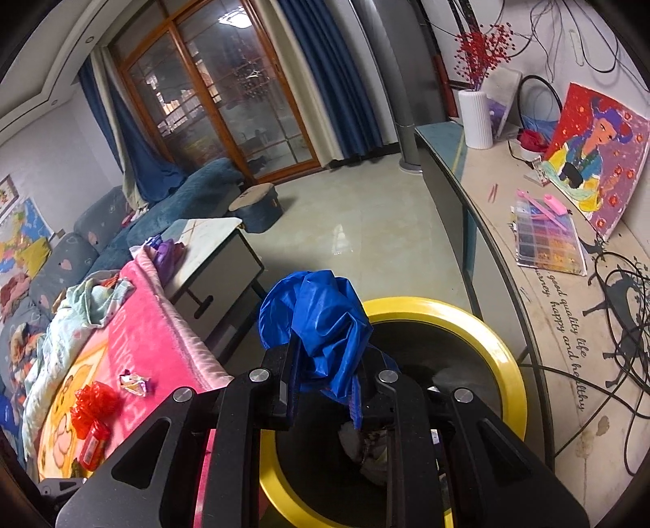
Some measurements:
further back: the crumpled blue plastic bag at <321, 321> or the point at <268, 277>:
the point at <268, 277>
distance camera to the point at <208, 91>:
1.8m
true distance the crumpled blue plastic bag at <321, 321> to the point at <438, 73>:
1.8m
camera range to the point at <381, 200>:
1.4m
